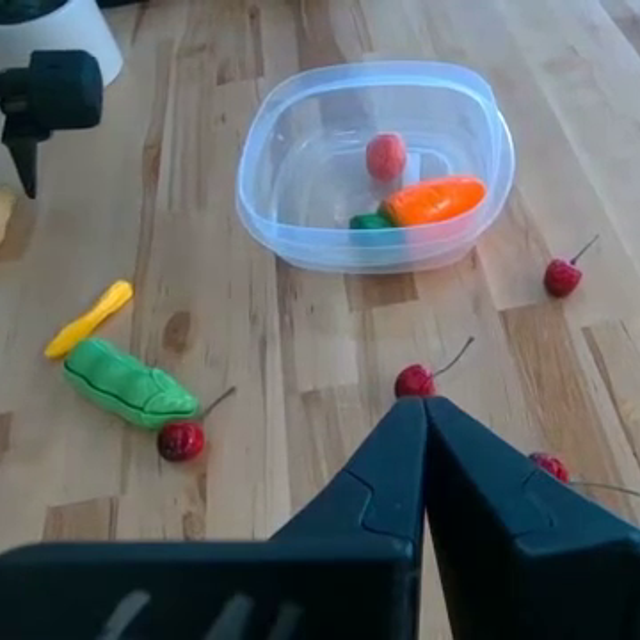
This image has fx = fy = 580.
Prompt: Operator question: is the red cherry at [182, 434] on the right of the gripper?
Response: No.

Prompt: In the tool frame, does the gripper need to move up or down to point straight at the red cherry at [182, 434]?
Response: Down.

